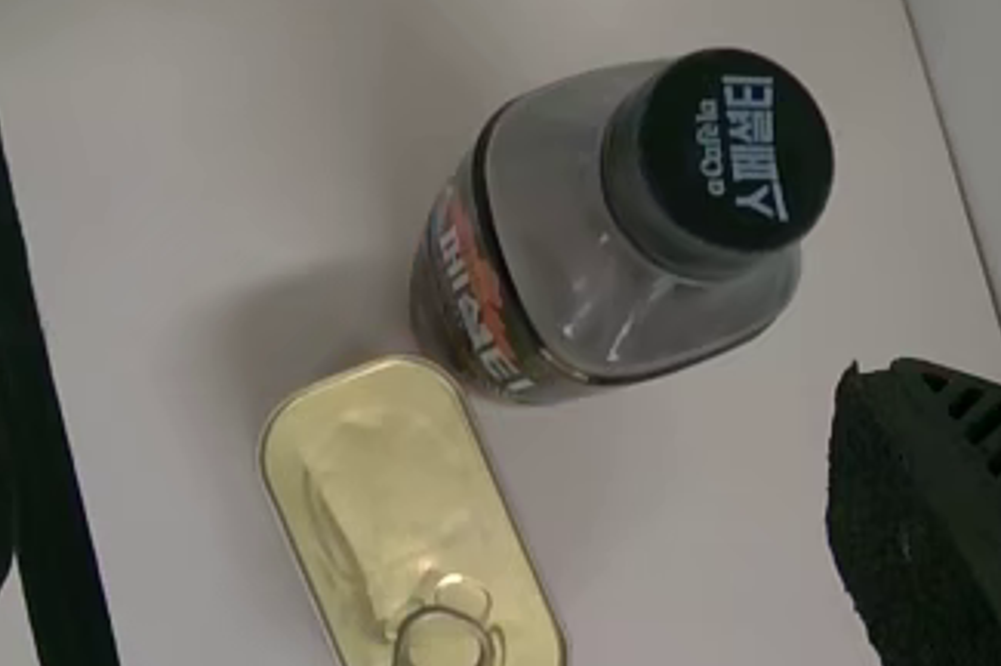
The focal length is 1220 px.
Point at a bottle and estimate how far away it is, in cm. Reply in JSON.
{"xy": [611, 238], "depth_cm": 23.0}
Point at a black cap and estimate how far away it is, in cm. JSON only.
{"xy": [728, 140], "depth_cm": 21.5}
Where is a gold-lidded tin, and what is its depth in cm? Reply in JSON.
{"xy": [405, 541], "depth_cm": 30.4}
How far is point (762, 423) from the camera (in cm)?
38.7
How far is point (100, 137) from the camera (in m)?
0.35
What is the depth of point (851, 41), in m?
0.42
